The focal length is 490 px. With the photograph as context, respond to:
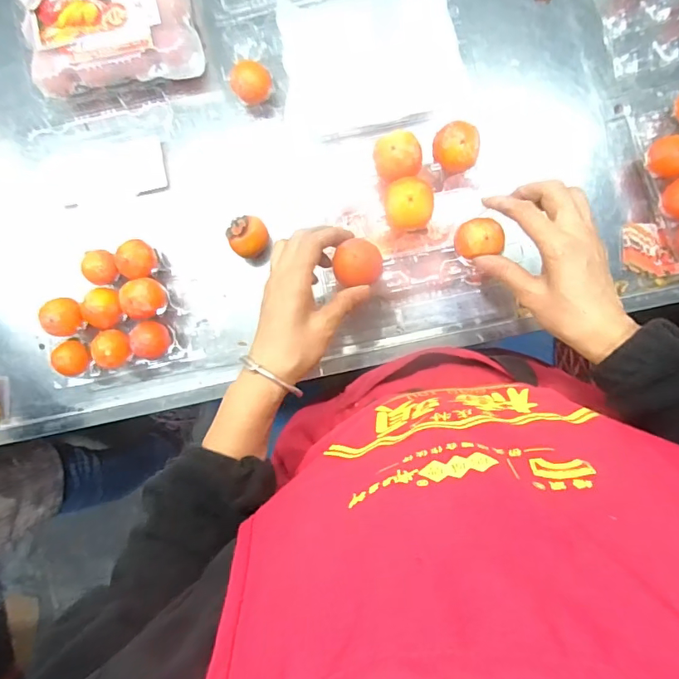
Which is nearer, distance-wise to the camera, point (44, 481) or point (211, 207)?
point (211, 207)

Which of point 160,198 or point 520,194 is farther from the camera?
point 160,198

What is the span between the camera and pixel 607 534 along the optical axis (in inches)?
7.12

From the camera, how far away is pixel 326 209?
603 mm

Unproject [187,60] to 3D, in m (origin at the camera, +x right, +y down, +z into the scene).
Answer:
(-0.169, -0.311, 0.538)

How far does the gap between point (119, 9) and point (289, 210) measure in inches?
10.81

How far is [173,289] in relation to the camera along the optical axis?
1.900 feet

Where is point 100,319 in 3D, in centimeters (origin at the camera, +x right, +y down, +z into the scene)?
(-26.3, -2.2, 53.3)

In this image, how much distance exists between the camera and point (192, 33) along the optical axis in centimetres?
53.2

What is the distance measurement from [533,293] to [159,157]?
44.5 cm

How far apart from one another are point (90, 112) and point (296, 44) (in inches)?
9.98

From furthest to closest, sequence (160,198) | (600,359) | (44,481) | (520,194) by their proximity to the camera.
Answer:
(44,481) > (160,198) > (520,194) > (600,359)

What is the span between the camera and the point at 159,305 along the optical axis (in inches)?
20.94

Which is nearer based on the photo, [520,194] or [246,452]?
[246,452]

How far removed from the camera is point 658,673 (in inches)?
5.37

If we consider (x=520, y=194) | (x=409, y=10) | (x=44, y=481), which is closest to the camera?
(x=520, y=194)

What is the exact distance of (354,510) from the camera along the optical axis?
0.746 ft

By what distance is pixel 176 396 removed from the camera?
0.55 meters

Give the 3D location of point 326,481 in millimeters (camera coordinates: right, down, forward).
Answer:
(-7, 81, 280)

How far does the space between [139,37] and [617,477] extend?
59.9 centimetres

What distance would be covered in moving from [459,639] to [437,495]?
71 mm

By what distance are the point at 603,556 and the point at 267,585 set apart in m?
0.13

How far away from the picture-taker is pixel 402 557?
18.0 cm
